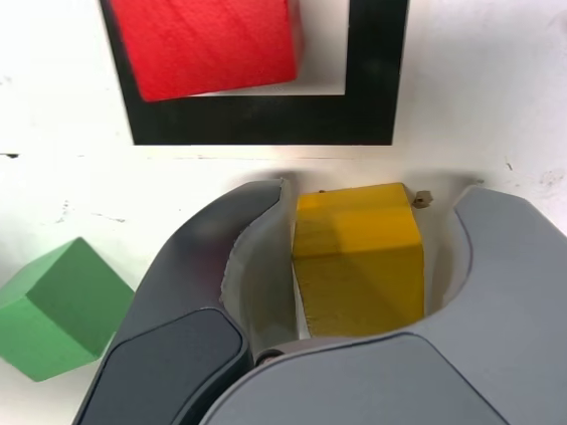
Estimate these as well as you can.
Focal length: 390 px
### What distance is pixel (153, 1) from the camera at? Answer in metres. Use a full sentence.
In this image, the depth of pixel (153, 1) is roughly 0.087m.

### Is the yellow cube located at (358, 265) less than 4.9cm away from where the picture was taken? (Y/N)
N

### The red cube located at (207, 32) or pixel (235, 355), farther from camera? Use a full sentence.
Between the red cube located at (207, 32) and pixel (235, 355), the one lying at greater depth is the red cube located at (207, 32).

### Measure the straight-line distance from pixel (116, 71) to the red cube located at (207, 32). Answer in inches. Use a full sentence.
The distance of pixel (116, 71) from the red cube located at (207, 32) is about 2.4in.

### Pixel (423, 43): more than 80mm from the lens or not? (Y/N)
Y

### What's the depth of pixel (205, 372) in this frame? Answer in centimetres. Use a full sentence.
Pixel (205, 372) is at a depth of 6.4cm.

